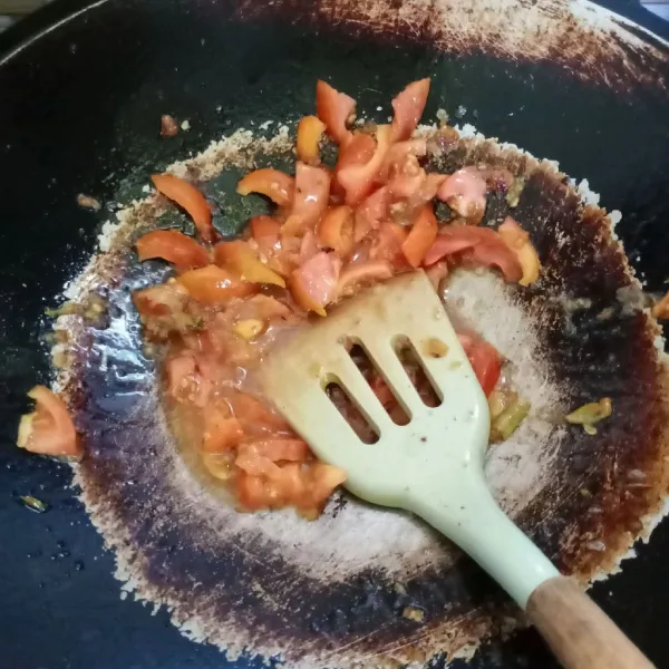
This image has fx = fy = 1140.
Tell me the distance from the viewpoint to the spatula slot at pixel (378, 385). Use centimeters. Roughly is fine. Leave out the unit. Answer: 53
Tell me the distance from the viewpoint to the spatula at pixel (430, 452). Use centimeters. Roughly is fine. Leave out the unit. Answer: 50
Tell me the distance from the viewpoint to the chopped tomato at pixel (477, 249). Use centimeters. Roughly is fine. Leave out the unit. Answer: 55
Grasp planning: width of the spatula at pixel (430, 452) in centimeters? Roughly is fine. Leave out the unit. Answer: 7
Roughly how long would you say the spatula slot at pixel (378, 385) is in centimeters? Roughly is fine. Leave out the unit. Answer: 5
